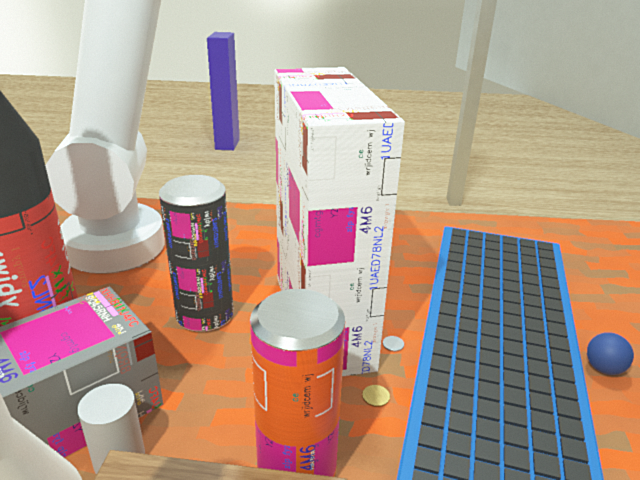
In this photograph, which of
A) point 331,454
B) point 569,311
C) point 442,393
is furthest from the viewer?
point 569,311

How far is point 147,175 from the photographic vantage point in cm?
290.8

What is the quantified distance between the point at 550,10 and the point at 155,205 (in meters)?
4.351

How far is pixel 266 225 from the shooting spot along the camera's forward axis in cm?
66.6

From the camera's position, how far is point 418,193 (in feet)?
9.186

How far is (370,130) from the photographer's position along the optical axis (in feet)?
1.123

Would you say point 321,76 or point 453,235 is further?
point 453,235

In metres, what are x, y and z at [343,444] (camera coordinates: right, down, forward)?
(0.017, 0.146, 0.388)

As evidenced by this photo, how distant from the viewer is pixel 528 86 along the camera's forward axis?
4.518m

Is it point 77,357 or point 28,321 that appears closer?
point 77,357

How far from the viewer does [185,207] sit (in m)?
0.422

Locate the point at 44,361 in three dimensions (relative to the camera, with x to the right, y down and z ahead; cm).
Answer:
(-17.7, 7.8, 34.9)

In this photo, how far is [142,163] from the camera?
57.6 centimetres

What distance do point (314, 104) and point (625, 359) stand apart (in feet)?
1.047

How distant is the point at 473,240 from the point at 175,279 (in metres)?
0.334

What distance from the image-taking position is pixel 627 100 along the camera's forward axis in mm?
3685

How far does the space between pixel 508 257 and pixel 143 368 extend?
0.389m
